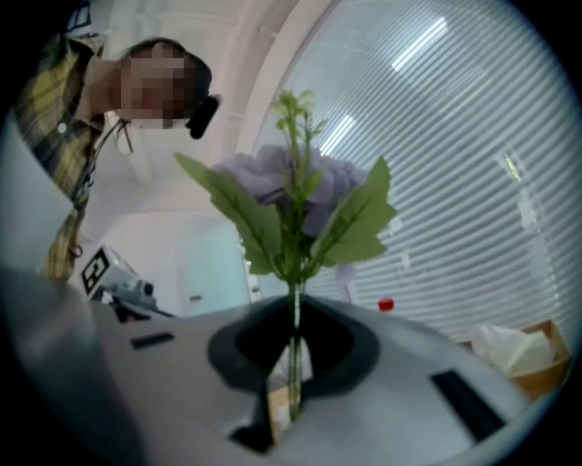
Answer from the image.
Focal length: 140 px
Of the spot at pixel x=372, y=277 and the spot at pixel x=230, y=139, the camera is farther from the spot at pixel x=230, y=139.
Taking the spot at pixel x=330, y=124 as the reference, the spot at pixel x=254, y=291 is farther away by 177.5 cm.
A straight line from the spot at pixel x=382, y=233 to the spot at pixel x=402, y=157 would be 20.6 cm long.
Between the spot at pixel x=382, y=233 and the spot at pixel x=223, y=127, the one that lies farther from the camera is the spot at pixel x=223, y=127.
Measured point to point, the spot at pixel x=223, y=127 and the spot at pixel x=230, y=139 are 27.4 cm apart.
